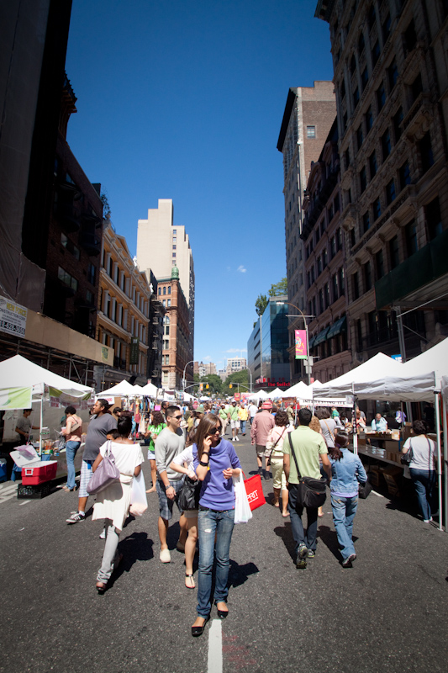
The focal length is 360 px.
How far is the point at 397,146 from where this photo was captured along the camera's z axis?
69.3 ft

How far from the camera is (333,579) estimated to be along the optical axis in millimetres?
4352

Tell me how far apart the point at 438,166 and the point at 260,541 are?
18.7 metres

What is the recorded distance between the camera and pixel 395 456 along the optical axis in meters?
8.65

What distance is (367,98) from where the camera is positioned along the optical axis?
1014 inches

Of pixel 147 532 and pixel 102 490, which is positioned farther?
pixel 147 532

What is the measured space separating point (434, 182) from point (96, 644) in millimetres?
20680

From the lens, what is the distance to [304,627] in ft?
11.1

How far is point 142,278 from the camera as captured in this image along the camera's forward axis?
4772 centimetres

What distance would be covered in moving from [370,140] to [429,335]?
1556 centimetres

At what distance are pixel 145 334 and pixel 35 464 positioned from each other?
41883 millimetres

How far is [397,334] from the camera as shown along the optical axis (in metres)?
20.9

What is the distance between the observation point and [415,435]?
22.1 ft

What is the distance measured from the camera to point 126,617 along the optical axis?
3535mm

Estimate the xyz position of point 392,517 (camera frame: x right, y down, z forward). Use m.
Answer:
(3.13, 3.37, 6.79)

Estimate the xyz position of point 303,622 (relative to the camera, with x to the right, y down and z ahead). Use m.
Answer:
(0.76, 2.71, 3.46)

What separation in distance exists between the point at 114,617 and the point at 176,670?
998 mm

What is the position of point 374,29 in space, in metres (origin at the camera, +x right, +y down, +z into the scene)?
(10.35, -21.14, 25.06)

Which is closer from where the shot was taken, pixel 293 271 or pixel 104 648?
pixel 104 648

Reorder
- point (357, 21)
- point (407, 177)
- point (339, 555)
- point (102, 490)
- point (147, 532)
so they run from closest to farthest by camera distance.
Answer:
point (102, 490) → point (339, 555) → point (147, 532) → point (407, 177) → point (357, 21)

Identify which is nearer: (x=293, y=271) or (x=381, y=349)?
(x=381, y=349)

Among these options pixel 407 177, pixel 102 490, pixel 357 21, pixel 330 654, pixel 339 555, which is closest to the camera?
pixel 330 654

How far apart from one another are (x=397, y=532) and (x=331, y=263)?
31.2 metres
